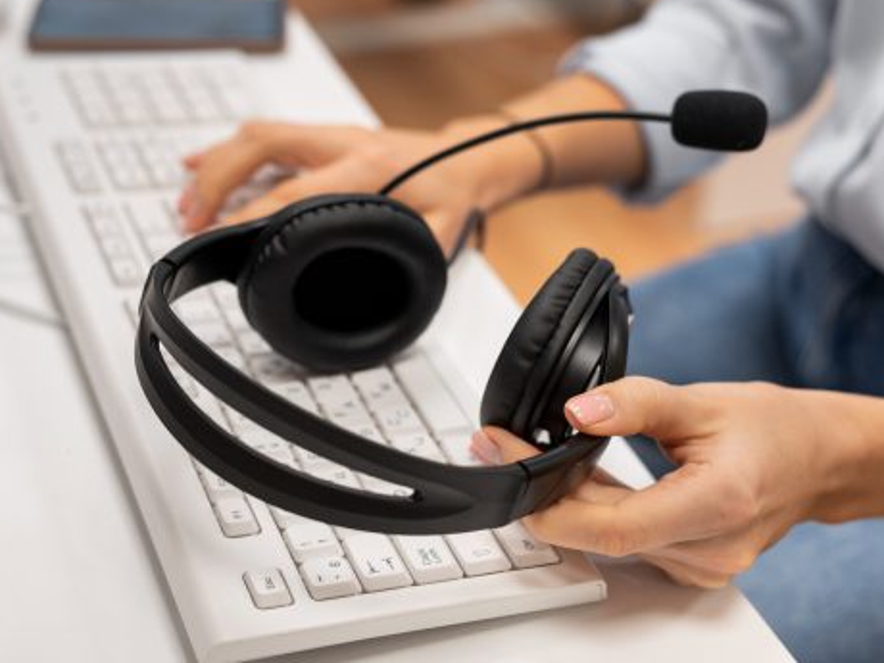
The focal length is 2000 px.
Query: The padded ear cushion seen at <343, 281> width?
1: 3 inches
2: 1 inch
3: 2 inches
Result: 1
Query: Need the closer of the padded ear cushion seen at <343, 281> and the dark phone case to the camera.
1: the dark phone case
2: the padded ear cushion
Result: 2
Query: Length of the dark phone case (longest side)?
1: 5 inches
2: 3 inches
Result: 1
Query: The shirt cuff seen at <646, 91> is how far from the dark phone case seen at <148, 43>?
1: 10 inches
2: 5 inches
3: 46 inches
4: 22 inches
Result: 1
